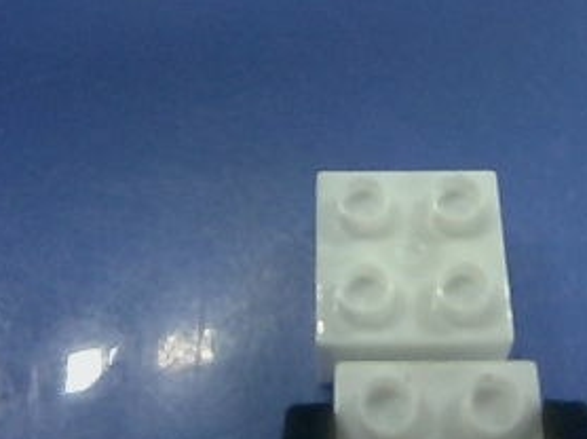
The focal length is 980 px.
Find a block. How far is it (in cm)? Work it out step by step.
Pixel: (410, 258)
Endpoints: (317, 276), (505, 276)
Span in the image = 505 − 317 = 188 px
Actual span ≈ 3.1 cm
Depth = focal length × actual span / span in the image = 980 × 3.1 / 188 = 16.2 cm
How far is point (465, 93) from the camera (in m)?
0.206
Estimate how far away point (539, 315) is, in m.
0.178
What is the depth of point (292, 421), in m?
0.151
